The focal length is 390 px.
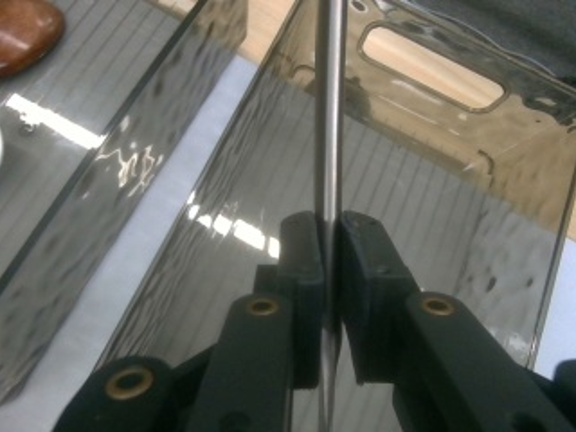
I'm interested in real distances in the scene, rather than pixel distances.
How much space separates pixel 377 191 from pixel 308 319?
0.179 m

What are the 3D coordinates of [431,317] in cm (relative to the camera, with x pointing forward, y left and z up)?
(6.5, -2.4, -1.7)

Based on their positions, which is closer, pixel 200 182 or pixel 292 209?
pixel 200 182

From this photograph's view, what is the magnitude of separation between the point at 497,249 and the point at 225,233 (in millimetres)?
151

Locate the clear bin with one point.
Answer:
(490, 171)

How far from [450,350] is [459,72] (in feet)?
0.908

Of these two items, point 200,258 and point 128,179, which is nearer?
point 128,179

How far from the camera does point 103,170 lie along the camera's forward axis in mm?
164

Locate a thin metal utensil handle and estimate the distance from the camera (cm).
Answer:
(326, 108), 9.1 cm

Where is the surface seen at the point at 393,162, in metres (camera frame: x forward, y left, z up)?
(0.247, -0.067, 0.034)

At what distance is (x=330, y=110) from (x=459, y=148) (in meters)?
0.194

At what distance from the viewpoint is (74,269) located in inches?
7.21

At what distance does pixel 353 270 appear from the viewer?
8.3cm

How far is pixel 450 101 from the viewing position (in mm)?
228

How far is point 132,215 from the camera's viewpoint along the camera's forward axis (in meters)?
0.220

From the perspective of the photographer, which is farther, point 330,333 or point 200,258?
point 200,258

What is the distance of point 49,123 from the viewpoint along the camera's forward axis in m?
0.224

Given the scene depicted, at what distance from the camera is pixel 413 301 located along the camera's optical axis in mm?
69

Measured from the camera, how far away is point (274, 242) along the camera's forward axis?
0.748 feet
